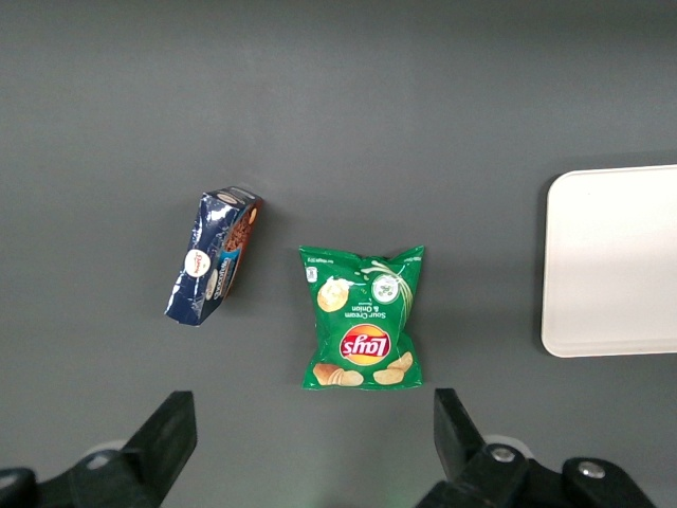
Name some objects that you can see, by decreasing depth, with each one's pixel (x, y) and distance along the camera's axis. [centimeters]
- white plastic tray: [610, 274]; 55.8 cm
- green chip bag: [363, 306]; 51.1 cm
- dark blue snack box: [225, 218]; 44.4 cm

